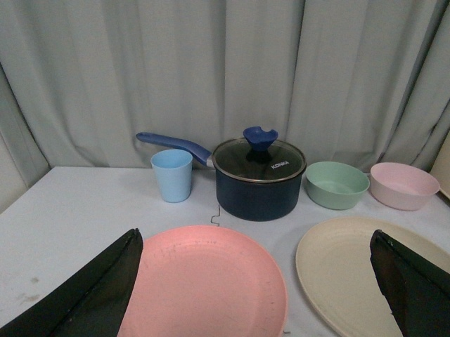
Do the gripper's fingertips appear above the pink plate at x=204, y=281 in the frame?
yes
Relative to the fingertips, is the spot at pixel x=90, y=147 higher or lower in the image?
higher
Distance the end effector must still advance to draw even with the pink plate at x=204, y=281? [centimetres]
17.9 centimetres
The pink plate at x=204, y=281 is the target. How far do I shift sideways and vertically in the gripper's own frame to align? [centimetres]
3.6 centimetres left, 25.1 centimetres down
